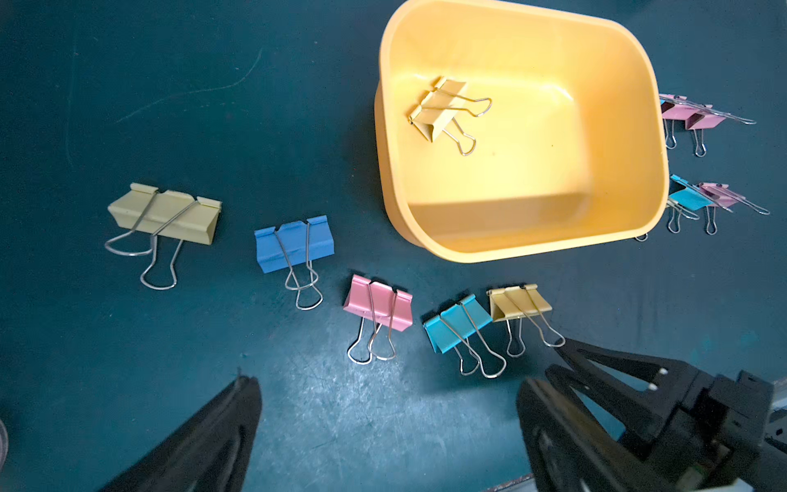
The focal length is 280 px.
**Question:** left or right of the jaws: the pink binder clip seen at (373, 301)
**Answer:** left

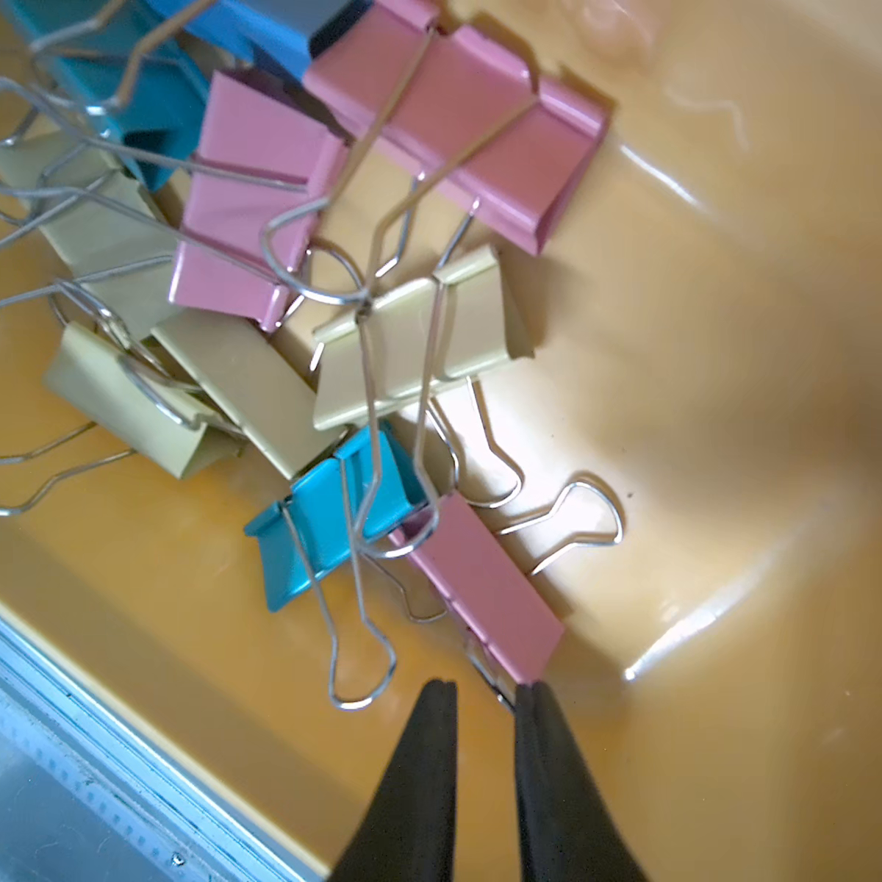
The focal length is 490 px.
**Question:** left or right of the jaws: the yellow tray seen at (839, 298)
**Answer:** right

